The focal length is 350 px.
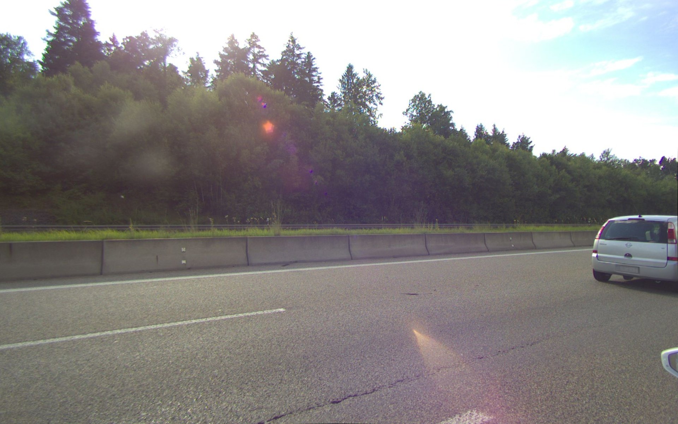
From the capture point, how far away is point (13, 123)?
26743 mm

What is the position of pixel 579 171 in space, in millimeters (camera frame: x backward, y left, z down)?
(-59468, -40679, -7121)

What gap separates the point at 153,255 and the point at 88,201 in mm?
23749

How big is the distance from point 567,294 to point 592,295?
88 centimetres

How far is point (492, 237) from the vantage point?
15.8 meters

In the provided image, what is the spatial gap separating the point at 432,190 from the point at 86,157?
3530cm

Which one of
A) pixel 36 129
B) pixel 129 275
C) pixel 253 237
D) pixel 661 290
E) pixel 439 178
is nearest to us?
pixel 661 290

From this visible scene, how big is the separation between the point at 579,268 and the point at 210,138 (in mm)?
27724

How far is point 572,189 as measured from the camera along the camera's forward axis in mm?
55356

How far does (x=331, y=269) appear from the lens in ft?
30.5

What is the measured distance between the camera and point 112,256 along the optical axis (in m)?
8.54

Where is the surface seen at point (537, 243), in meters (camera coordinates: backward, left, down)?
(-17.33, -9.76, 1.40)

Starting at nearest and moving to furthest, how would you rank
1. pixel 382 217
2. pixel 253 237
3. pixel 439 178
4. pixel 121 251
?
pixel 121 251, pixel 253 237, pixel 382 217, pixel 439 178

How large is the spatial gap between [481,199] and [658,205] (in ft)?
186

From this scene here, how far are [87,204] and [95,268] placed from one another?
2391cm

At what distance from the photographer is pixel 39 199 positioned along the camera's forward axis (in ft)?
87.9

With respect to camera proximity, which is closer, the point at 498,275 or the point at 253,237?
the point at 498,275

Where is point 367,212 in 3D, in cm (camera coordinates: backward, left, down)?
(-3860, -290, -23)

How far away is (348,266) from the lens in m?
9.72

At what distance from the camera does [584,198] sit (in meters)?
60.9

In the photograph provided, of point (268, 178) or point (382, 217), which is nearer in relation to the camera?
point (268, 178)

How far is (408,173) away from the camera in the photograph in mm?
40382
